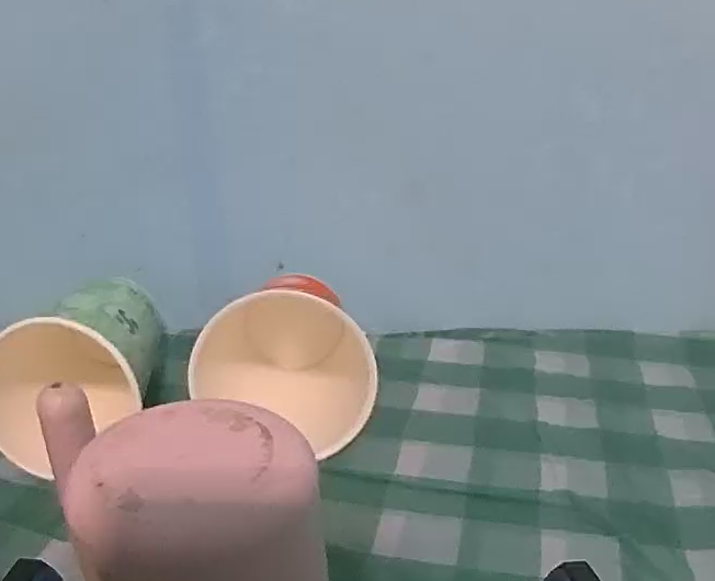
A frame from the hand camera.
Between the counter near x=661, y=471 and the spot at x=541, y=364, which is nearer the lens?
The counter near x=661, y=471
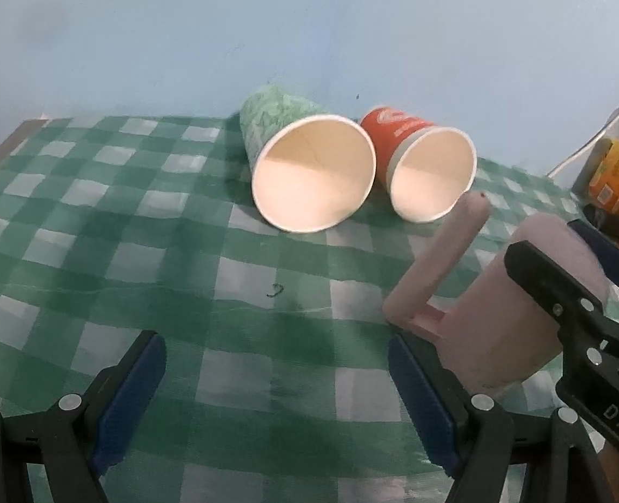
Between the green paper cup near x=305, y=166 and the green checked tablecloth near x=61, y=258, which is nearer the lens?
The green checked tablecloth
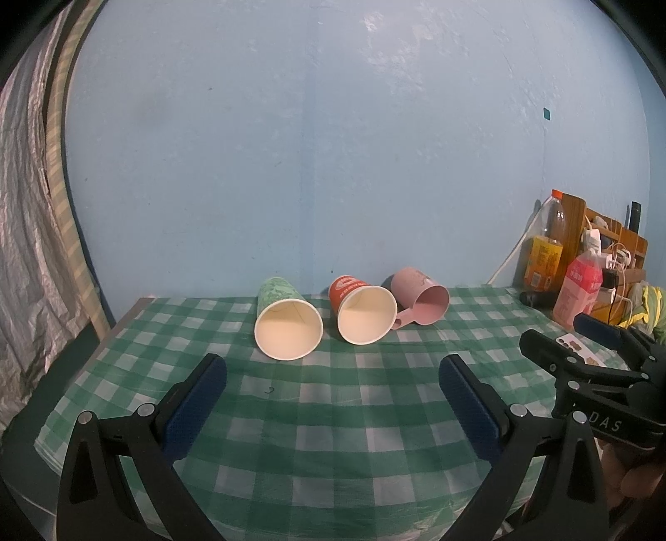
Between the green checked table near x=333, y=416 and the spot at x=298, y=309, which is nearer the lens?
The green checked table near x=333, y=416
